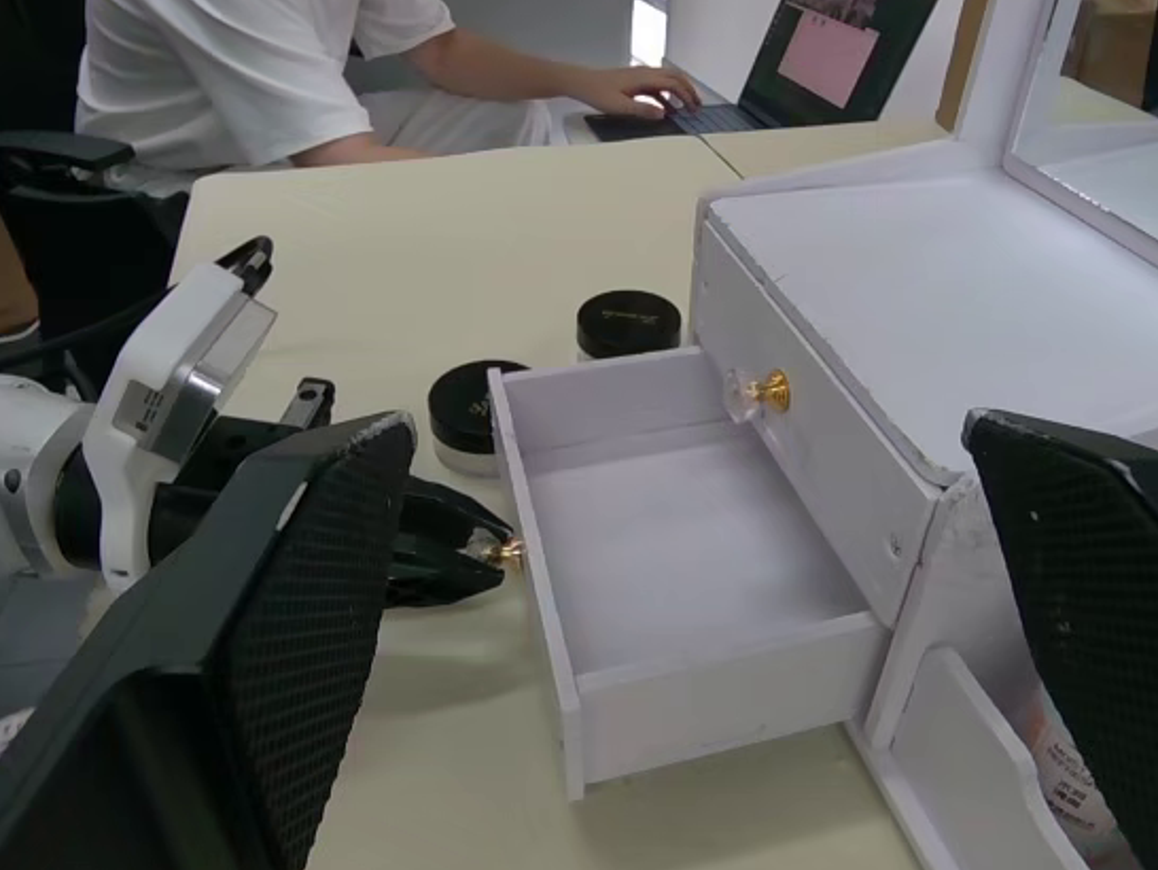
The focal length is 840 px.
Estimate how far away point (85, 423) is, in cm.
26.3
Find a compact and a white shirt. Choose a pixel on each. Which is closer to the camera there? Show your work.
Compact: pixel (461, 408), depth ≈ 35.5 cm
White shirt: pixel (230, 5), depth ≈ 80.3 cm
Depths: 35.5 < 80.3
Closer: compact
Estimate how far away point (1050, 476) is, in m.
0.086
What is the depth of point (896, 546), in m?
0.212
